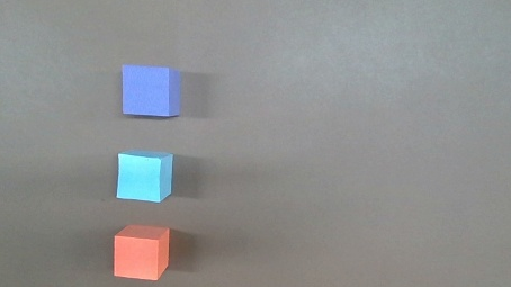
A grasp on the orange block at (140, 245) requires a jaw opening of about 3 inches.
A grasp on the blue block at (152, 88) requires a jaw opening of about 3 inches.
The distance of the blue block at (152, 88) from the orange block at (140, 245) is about 8 inches.
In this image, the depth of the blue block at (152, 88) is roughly 21 inches.
